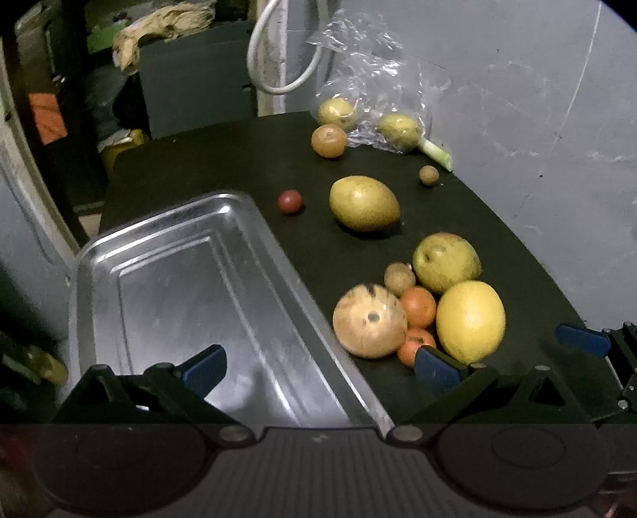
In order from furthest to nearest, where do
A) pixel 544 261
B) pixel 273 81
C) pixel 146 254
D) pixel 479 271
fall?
1. pixel 273 81
2. pixel 544 261
3. pixel 146 254
4. pixel 479 271

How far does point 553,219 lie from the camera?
0.847ft

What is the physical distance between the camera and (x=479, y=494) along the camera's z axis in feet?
0.116

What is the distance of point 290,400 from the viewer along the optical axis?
0.183 m

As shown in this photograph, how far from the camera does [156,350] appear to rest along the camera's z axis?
0.195 metres

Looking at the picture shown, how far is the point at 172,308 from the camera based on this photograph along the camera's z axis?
218 mm

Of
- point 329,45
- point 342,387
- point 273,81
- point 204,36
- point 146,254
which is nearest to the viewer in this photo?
point 342,387

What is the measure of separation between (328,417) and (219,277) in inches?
5.59

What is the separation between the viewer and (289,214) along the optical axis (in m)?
0.296

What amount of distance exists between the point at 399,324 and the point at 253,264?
134 millimetres

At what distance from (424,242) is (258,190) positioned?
19.2 centimetres

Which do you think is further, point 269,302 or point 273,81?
point 273,81

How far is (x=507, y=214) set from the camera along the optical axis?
325 millimetres

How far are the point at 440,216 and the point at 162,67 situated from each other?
1.018 metres

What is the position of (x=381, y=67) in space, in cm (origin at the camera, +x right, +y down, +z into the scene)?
(8.1, -28.2, 32.1)

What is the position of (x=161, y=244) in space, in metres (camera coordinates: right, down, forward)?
(-0.155, -0.031, 0.257)

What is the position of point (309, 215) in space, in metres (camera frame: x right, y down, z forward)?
(-0.012, -0.063, 0.297)

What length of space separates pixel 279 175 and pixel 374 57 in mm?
225

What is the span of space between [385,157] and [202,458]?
1.363 ft

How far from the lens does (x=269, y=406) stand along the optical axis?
179mm

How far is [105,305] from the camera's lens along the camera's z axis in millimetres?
211

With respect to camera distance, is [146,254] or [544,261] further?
[544,261]

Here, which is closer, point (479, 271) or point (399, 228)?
point (479, 271)
